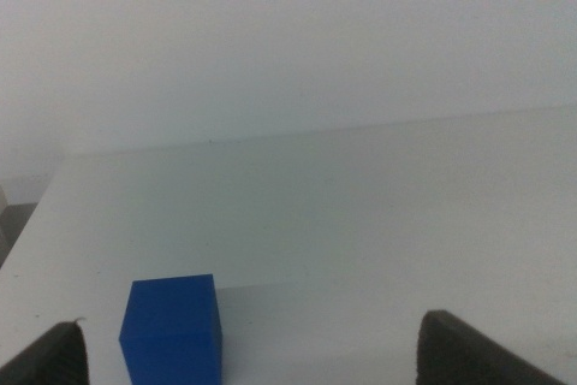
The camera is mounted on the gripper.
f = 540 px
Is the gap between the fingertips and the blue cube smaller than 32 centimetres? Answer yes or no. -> yes
